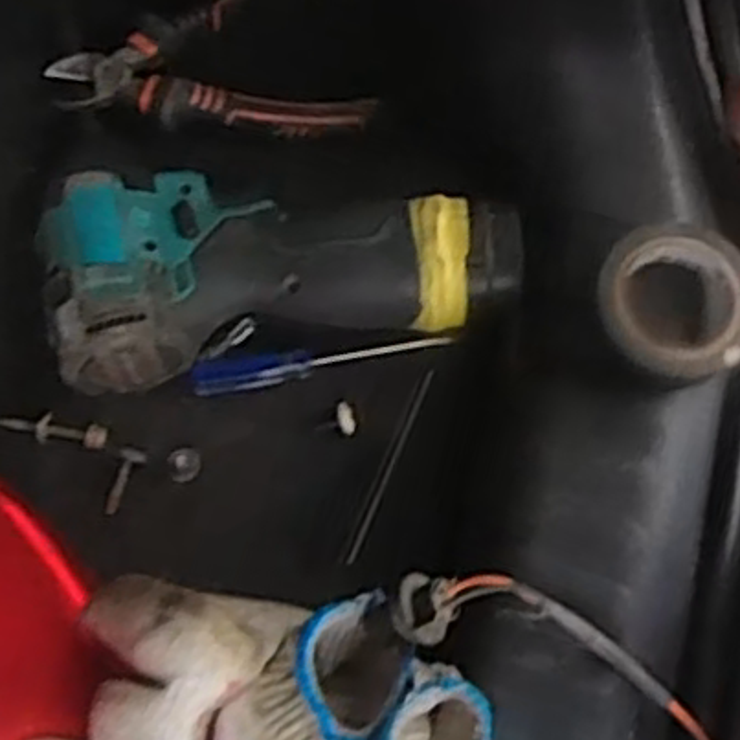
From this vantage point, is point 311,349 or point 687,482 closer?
point 687,482

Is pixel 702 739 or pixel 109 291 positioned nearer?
pixel 702 739

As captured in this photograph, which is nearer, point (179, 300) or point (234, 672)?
point (234, 672)

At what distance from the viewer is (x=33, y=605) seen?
0.41 meters

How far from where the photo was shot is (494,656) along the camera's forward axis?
0.41 metres

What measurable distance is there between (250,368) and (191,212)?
73mm

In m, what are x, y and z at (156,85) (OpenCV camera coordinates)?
(-0.100, -0.134, 0.511)

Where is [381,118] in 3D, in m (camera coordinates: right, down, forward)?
(0.005, -0.121, 0.516)

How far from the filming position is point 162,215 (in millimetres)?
475

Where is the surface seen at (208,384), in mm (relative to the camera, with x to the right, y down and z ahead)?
(-71, 6, 491)

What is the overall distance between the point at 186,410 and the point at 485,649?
0.17 m

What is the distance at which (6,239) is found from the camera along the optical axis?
0.52 m

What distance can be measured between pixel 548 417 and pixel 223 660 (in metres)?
0.16

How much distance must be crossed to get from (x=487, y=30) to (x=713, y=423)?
20.2 centimetres

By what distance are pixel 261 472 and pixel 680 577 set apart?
0.19 m

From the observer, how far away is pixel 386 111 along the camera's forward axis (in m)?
0.52

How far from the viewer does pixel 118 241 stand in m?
0.46

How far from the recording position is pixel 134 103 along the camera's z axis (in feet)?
1.69

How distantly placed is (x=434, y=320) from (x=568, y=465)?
0.09 metres

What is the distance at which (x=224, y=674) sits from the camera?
39.3cm

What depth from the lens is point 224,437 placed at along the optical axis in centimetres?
49.8
